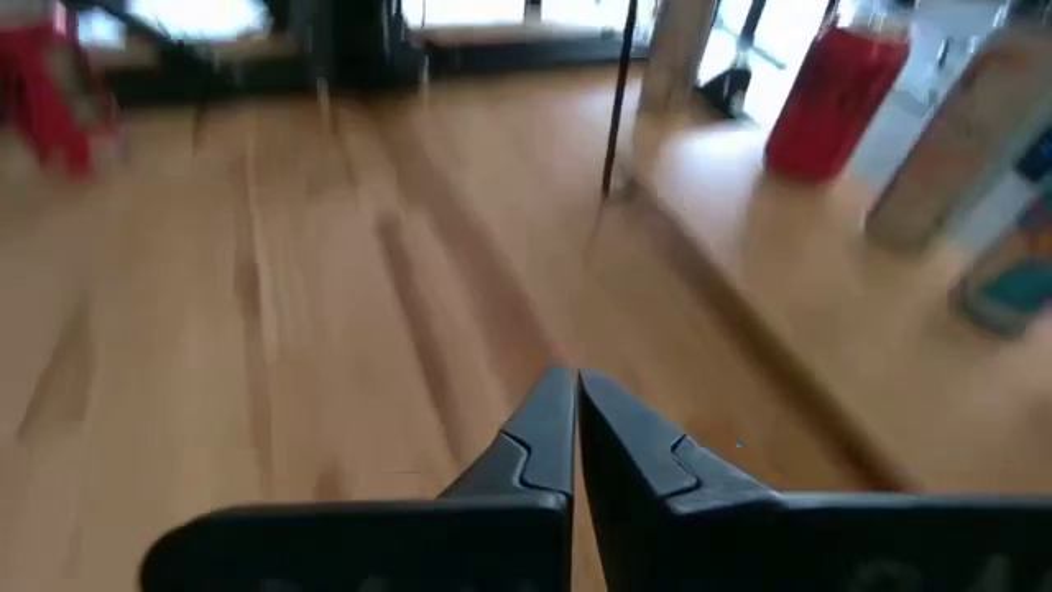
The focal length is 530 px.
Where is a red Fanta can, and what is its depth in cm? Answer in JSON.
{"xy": [860, 48], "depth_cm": 35.8}
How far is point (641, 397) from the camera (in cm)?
34.0
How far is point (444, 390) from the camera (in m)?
0.33
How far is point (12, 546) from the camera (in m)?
0.25
